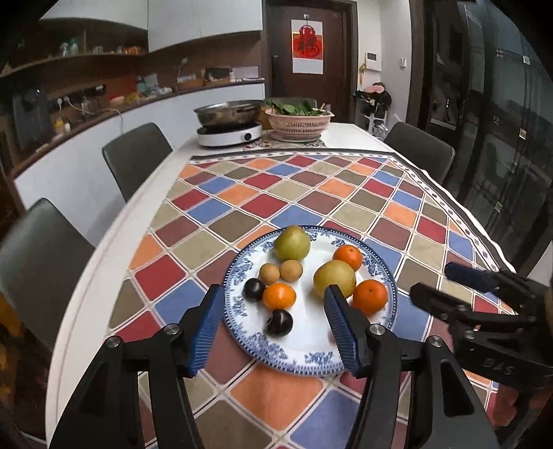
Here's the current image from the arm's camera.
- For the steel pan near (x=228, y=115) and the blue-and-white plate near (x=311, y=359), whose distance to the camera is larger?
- The steel pan
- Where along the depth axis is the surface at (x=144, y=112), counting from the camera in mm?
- 1132 mm
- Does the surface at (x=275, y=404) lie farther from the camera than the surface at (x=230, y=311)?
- No
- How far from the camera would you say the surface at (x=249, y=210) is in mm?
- 396 mm
